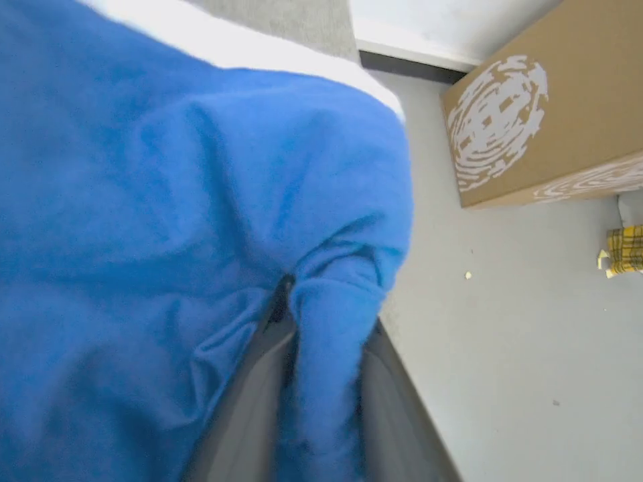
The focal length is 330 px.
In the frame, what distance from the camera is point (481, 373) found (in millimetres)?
548

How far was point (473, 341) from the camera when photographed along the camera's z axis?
0.554m

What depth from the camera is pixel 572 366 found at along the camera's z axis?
0.615 metres

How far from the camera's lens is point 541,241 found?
65.0cm

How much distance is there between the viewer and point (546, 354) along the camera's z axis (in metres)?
0.600
